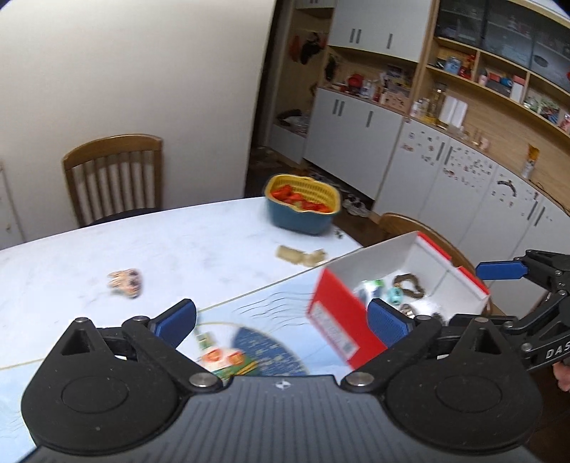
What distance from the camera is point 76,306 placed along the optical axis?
336mm

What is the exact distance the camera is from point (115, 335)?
0.081 metres

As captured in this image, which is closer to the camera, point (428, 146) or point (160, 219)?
point (160, 219)

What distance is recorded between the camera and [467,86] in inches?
57.09

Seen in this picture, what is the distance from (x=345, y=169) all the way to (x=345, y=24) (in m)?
1.479

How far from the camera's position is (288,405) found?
0.050 m

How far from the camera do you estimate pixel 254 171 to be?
109.87 inches

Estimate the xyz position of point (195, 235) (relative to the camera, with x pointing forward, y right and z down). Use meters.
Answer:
(0.547, -0.184, -0.004)

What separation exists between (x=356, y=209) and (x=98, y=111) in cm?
210.0

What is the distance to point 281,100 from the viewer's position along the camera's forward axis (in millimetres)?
2956

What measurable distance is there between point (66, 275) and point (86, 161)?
71.8 centimetres

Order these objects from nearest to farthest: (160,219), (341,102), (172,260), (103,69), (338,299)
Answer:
(338,299) → (172,260) → (160,219) → (103,69) → (341,102)

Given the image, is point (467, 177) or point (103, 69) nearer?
point (103, 69)

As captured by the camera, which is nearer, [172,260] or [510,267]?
[510,267]

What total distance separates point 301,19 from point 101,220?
118.65 inches

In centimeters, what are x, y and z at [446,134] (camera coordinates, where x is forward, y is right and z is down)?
(157.7, 120.2, -75.1)

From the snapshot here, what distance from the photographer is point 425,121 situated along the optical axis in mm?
1747

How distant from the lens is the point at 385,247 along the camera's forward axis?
0.467 metres

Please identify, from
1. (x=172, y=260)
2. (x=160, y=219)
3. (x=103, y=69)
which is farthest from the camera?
(x=103, y=69)

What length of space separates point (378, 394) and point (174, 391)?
1.95 inches

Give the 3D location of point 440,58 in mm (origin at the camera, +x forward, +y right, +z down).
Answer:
(1536, 1308, -1481)

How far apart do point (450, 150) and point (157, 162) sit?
187.6cm

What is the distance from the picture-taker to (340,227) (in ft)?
7.149
